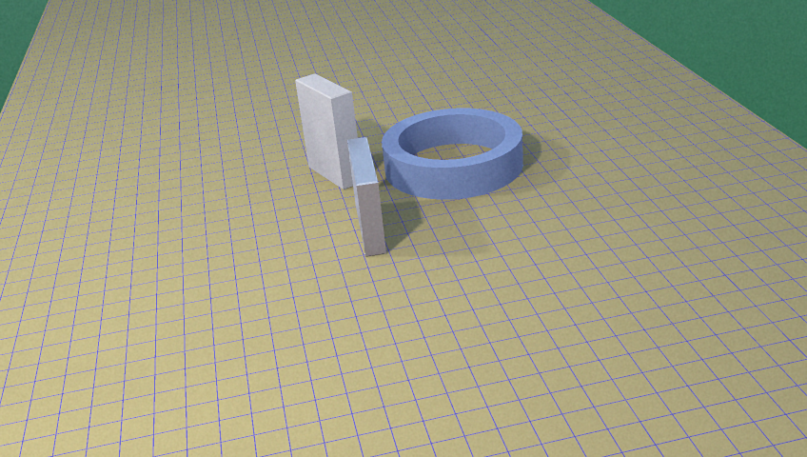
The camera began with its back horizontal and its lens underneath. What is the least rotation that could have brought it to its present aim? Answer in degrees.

About 60°

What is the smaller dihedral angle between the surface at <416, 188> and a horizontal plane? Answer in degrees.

About 90°

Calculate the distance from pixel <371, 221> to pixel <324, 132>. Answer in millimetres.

About 110 mm

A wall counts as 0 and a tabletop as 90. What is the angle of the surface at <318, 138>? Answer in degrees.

About 0°

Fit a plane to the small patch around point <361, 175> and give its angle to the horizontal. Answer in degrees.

About 1°

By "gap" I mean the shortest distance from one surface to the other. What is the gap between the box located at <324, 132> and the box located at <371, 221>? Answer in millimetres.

About 28 mm

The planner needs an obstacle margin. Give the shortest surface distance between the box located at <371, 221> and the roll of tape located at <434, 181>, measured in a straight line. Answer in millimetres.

About 24 mm

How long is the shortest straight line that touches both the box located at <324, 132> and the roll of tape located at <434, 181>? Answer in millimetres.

About 17 mm

